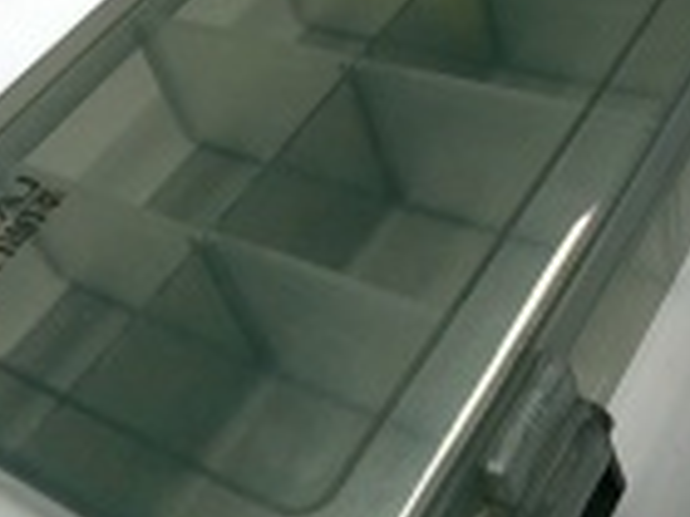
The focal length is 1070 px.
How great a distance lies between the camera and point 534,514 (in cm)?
15.0

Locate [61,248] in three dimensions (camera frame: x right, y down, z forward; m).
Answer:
(-0.051, -0.002, 0.195)

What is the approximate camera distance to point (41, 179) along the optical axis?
0.207 meters

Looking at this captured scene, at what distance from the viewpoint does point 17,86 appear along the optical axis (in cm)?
23.2

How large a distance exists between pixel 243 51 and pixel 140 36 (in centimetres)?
3.0

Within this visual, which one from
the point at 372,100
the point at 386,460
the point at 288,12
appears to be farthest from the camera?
the point at 288,12

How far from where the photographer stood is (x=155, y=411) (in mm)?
164

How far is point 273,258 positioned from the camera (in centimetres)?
17.9

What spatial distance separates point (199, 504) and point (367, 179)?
0.304ft

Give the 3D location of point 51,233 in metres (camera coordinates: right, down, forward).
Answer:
(-0.054, -0.005, 0.198)

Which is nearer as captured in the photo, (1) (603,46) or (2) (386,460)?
(2) (386,460)

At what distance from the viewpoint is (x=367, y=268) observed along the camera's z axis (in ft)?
0.740

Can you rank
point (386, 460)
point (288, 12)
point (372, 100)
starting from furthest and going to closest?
point (288, 12) → point (372, 100) → point (386, 460)

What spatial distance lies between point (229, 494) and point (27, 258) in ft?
0.230

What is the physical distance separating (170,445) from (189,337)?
29mm

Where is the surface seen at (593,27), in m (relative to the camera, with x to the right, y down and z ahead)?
(0.054, -0.050, 0.227)

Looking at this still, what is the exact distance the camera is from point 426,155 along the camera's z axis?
0.705 ft

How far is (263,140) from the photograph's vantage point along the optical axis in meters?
0.249

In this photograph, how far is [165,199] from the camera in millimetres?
259

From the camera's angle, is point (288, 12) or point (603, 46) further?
point (288, 12)

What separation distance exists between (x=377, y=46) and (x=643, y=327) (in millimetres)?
75

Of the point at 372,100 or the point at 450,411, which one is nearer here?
the point at 450,411

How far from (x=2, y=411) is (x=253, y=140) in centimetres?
10.1
